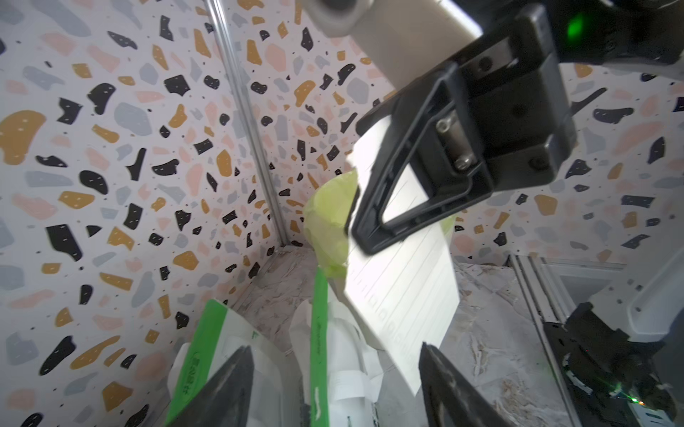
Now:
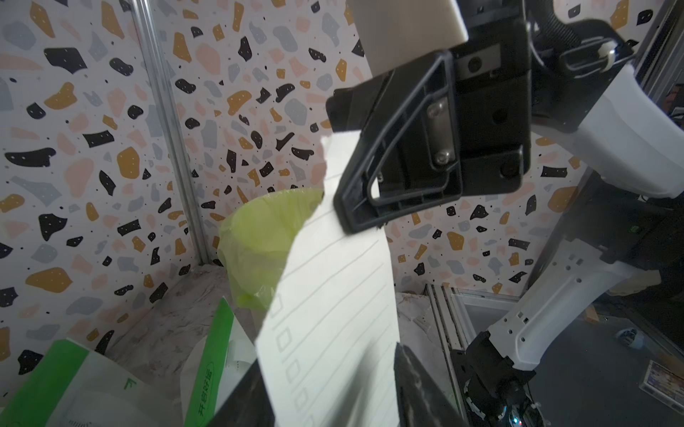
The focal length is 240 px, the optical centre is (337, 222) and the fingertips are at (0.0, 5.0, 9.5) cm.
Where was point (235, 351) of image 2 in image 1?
[333, 310]
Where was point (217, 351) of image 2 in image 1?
[321, 308]
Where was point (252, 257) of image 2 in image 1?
[336, 231]
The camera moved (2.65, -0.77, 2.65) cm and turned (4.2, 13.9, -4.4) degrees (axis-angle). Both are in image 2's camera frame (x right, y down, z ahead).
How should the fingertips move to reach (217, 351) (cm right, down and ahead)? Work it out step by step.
Same point in image 1: (321, 308)
Lens distortion: small
Without the rotation = (321, 308) rotated by (-4.2, -13.9, 4.4) degrees = (251, 330)
Disparity in x = 251 − 217 = 34 px
Pixels from centre = 251 − 337 = -86 px
Depth = (focal length × move right − pixels from centre × move ahead) ÷ disparity = (240 × 2.65 − (-86) × 2.65) ÷ 34 = (636 − (-227.9)) ÷ 34 = 863.9 ÷ 34 = 25.4 cm
Right of the camera ≈ -12.8 cm
Down from the camera ≈ 12.8 cm
Offset = (right, down, depth) − fingertips = (-12.8, 12.8, 25.4) − (0.0, 5.0, 9.5) = (-12.8, 7.8, 15.9) cm
Between the fingers? no
